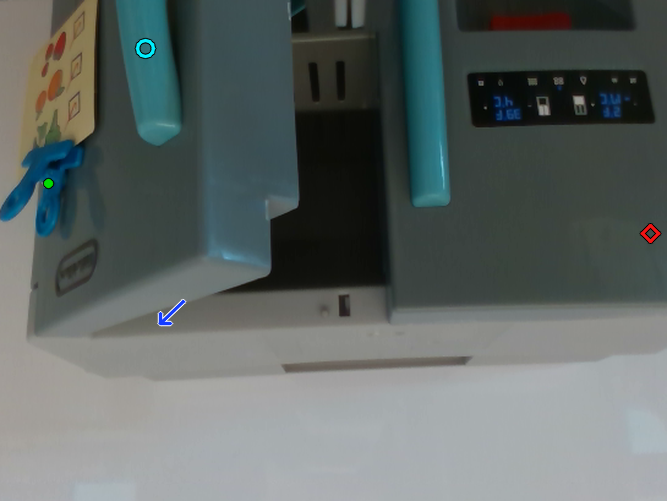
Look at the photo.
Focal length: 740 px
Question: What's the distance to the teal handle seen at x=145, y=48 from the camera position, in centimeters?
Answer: The range from the camera to the teal handle seen at x=145, y=48 is 26.3 cm.

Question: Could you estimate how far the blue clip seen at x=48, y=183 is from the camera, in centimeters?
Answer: The range from the camera to the blue clip seen at x=48, y=183 is 33.9 cm.

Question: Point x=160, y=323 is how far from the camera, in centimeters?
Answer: Point x=160, y=323 has a depth from the camera of 35.9 cm.

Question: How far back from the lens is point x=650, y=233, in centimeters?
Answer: In camera coordinates, point x=650, y=233 has a depth of 33.0 cm.

